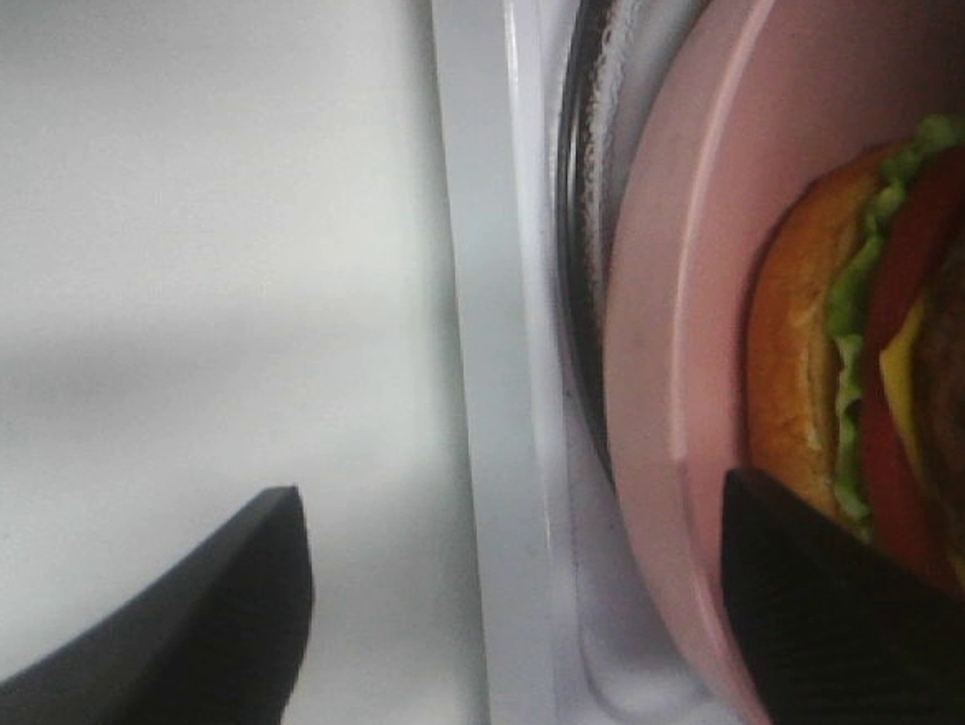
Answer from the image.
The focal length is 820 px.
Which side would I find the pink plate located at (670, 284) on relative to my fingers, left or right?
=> To reach the pink plate located at (670, 284), the hand has to go right.
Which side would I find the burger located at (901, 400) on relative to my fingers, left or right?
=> To reach the burger located at (901, 400), the hand has to go right.
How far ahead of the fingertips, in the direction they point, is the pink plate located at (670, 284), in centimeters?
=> The approach depth from the fingertips to the pink plate located at (670, 284) is about 3.7 cm.
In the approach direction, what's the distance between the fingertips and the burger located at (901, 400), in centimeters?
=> The approach-axis offset between the TCP and the burger located at (901, 400) is 5.1 cm.
